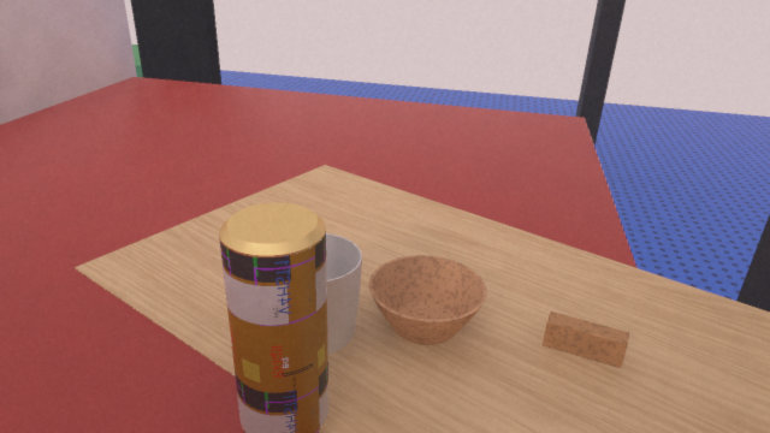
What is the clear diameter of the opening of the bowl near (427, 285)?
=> 8.2 cm
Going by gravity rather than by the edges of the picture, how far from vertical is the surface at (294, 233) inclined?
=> 88 degrees
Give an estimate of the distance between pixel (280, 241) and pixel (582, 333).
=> 23.7 cm
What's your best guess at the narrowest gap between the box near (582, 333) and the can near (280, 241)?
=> 16.4 cm
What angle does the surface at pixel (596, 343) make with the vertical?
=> 1 degree
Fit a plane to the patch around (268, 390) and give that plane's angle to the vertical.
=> 0 degrees
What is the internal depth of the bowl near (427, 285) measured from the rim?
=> 3.2 cm
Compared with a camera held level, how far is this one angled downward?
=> 27 degrees
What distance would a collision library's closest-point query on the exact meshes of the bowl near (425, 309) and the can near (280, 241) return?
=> 6.1 cm
